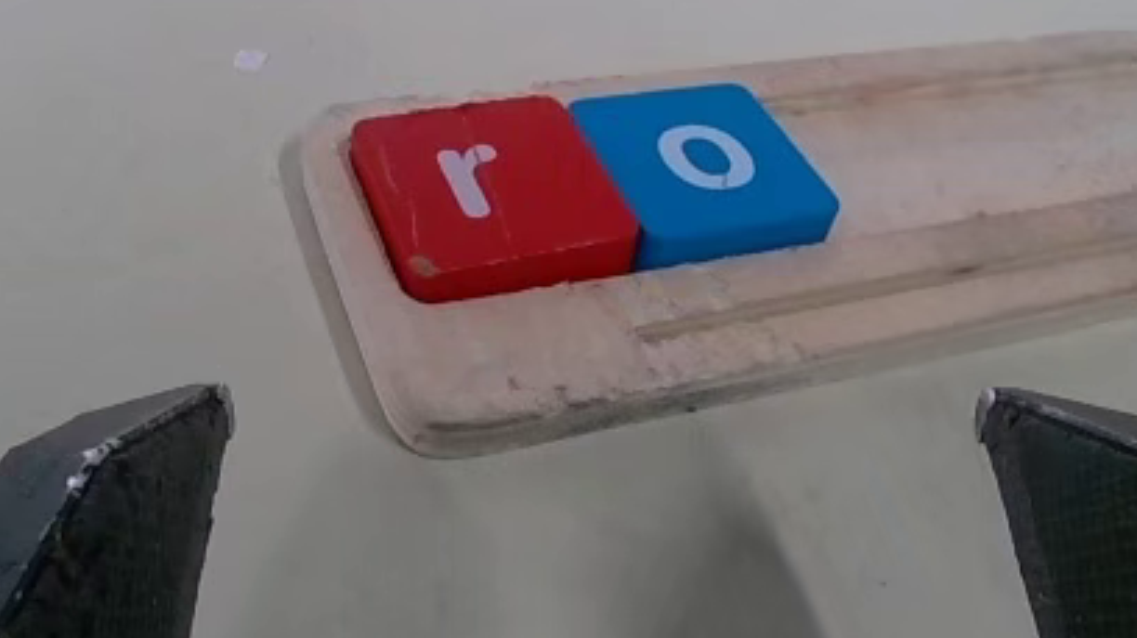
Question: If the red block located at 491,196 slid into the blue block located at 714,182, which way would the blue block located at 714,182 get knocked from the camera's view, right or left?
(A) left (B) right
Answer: (B)

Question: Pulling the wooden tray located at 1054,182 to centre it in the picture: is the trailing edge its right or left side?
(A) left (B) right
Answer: (B)

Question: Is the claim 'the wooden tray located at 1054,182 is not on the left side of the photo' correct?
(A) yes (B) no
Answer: (A)

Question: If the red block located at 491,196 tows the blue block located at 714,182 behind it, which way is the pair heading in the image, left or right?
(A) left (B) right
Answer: (A)

